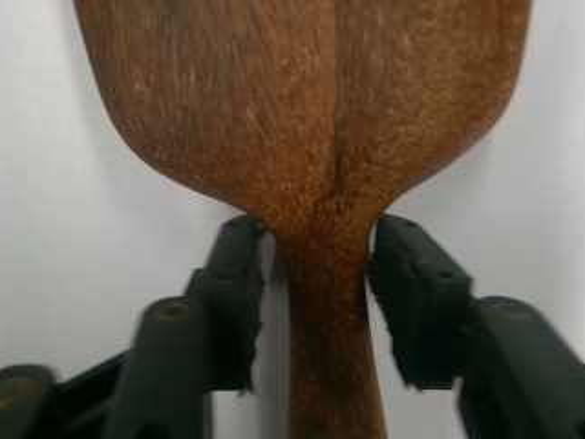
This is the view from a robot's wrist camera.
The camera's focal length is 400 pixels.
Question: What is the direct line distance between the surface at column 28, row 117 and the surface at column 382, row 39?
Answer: 0.106 meters

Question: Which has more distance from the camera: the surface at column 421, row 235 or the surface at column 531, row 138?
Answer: The surface at column 531, row 138

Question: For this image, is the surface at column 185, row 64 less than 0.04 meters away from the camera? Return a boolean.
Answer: False

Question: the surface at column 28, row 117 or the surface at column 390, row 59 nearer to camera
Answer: The surface at column 390, row 59

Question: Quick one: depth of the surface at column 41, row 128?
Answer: 0.117 meters

